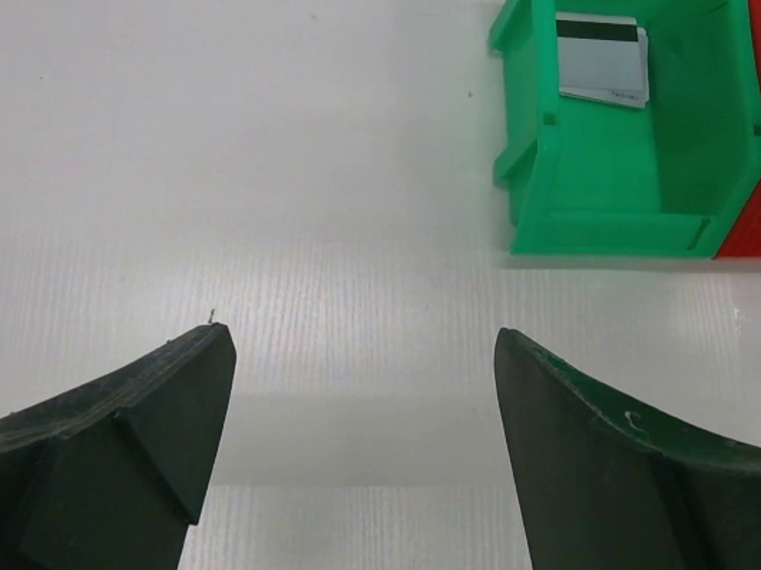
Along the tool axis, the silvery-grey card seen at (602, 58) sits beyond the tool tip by 25.2 cm.
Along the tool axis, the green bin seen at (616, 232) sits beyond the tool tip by 12.6 cm.
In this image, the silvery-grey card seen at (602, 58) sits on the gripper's right.
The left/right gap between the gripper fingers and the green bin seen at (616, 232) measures 13.3 cm to the right.
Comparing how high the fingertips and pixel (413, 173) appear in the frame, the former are lower.
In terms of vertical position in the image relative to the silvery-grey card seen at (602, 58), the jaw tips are further down.
